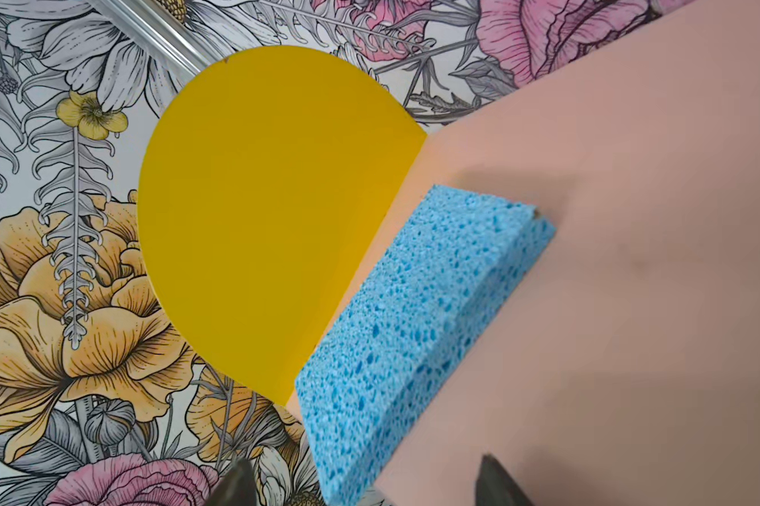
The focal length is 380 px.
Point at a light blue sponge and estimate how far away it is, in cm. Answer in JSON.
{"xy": [472, 240], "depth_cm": 14.2}
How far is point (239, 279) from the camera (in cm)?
21.1
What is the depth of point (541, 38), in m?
0.316
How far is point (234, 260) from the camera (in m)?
0.210
